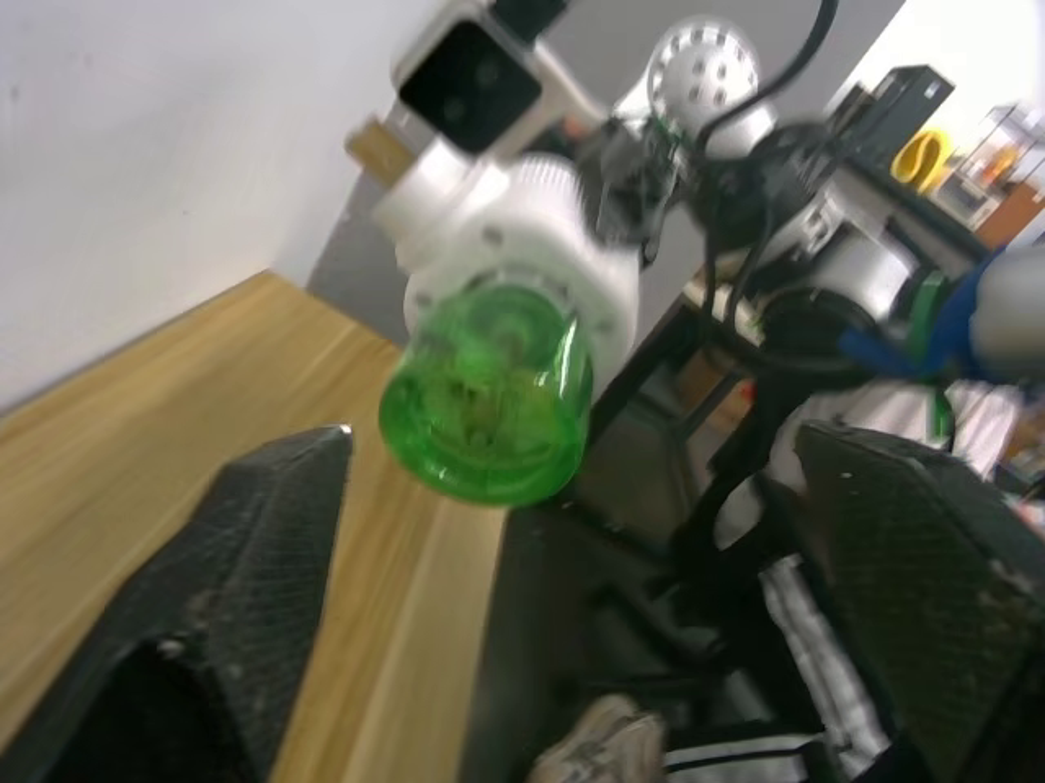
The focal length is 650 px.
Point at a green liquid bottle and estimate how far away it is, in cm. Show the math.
Location: (487, 395)
Edges: (449, 493), (546, 299)
Size in pixels = √((546 - 449)² + (493 - 299)²) = 217 px
Actual size ≈ 5.8 cm
Distance = focal length · actual size / size in pixels = 650 · 5.8 / 217 = 17.4 cm
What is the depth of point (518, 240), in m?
0.18
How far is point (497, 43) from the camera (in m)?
0.20
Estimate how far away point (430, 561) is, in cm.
43.0
